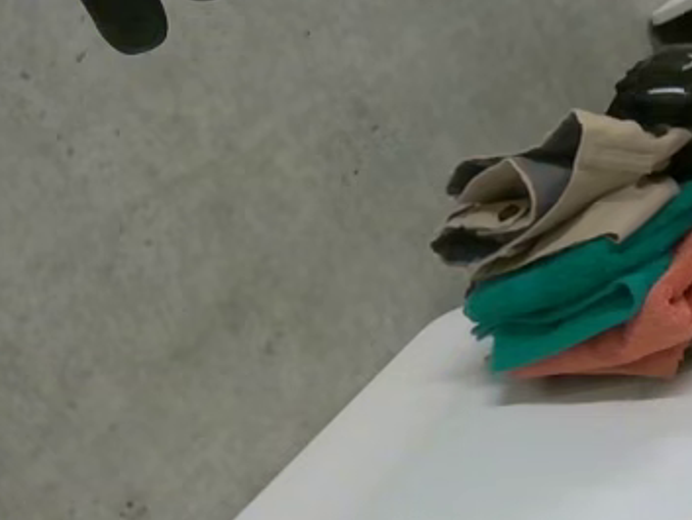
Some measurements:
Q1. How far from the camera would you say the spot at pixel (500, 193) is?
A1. 607 millimeters

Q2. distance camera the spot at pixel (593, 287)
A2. 544 millimeters

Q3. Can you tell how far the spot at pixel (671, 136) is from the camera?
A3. 545 millimeters

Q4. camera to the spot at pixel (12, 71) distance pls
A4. 707 millimeters

